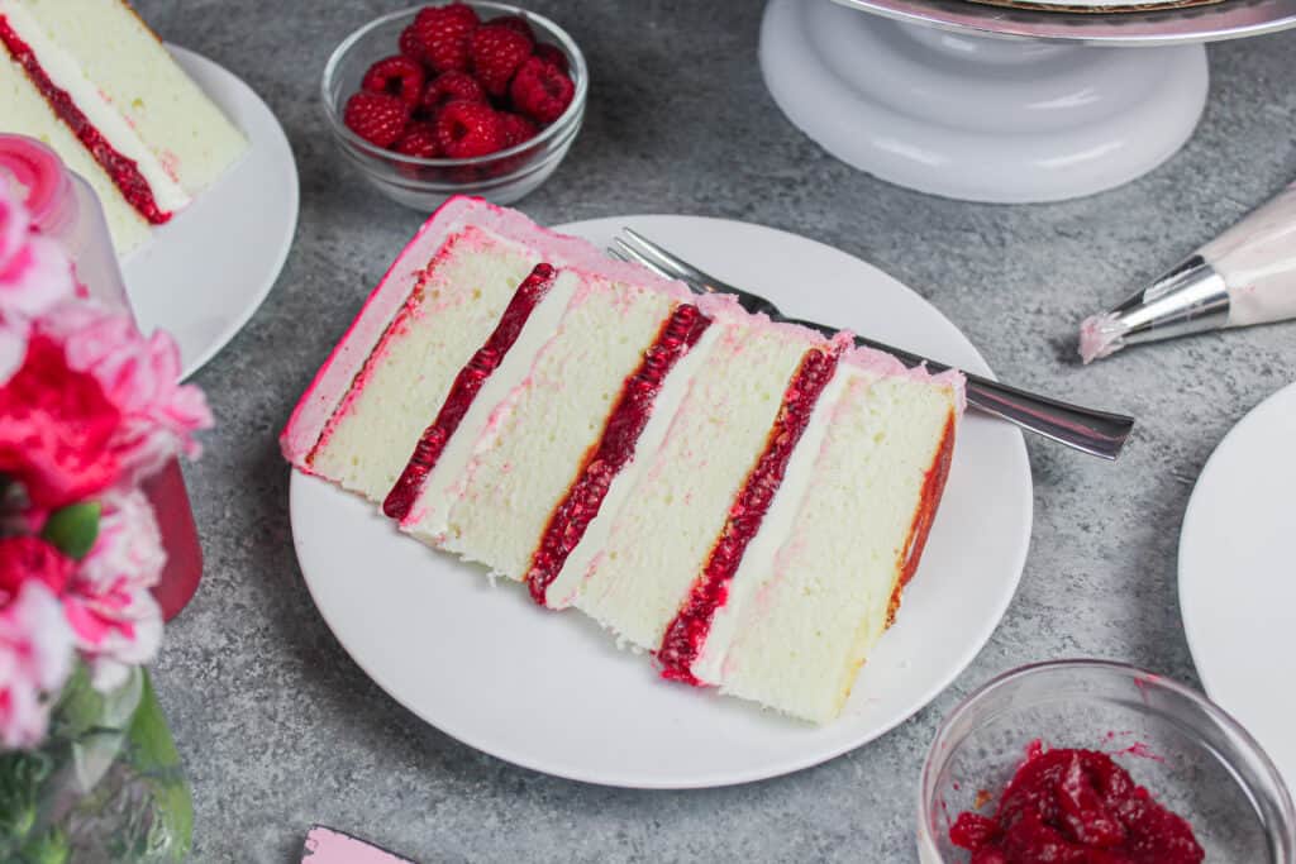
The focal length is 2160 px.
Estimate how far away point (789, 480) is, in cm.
59.7
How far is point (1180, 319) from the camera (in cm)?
66.0
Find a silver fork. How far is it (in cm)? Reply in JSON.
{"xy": [977, 391], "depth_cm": 61.6}
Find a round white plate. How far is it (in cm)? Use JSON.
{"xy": [616, 693], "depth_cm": 56.4}
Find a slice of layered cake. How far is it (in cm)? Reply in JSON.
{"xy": [639, 452], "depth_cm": 60.7}
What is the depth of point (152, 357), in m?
0.414
